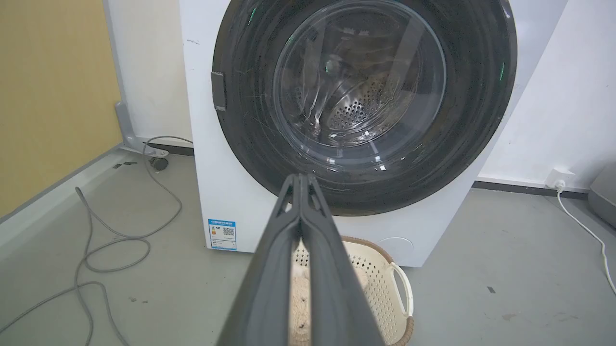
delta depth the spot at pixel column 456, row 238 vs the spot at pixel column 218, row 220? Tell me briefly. 25.3 centimeters behind.
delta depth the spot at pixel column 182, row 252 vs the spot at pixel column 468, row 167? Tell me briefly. 17.1 centimeters behind.
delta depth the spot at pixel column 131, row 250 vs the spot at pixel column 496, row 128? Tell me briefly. 24.5 centimeters behind.
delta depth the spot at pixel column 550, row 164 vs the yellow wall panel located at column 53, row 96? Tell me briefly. 41.1 centimeters behind.
